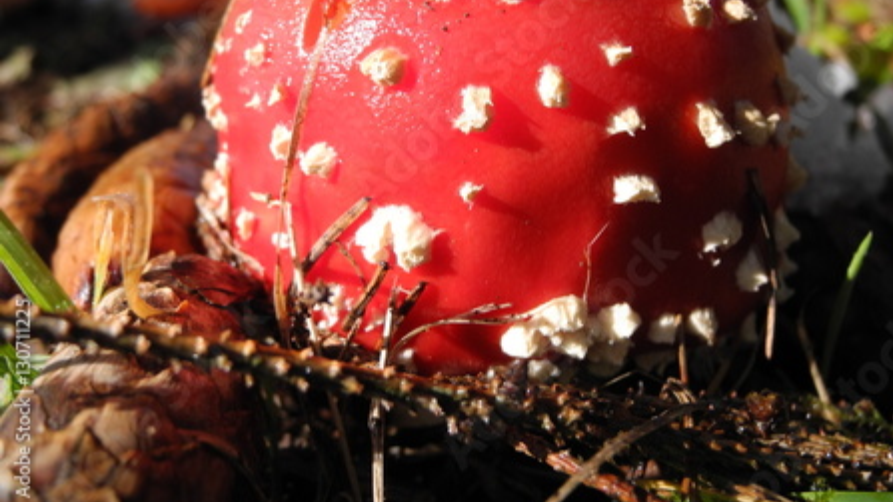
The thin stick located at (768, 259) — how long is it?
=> 0.8 inches
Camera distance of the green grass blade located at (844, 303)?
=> 6.3 inches
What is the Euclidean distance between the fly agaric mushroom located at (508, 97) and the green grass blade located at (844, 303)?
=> 2.0 inches
